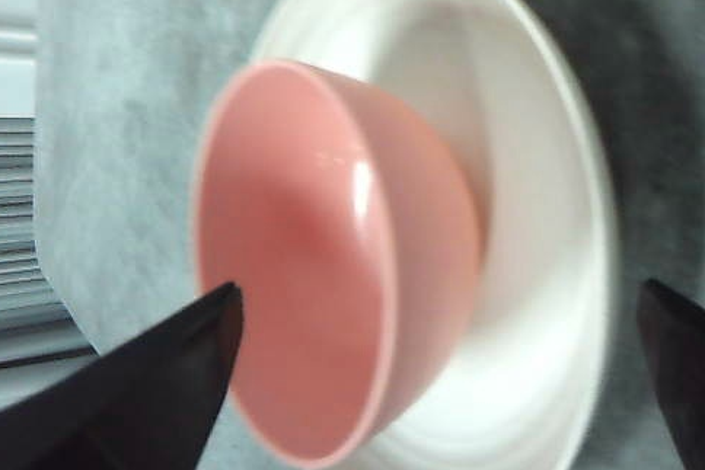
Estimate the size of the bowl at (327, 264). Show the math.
Real size ≈ 10.0 cm
Edge pixels: (282, 61), (390, 417)
Apparent size = √((390 - 282)² + (417 - 61)²) = 372 px
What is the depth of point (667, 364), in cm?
10.8
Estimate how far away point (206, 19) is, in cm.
38.2
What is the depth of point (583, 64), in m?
0.185
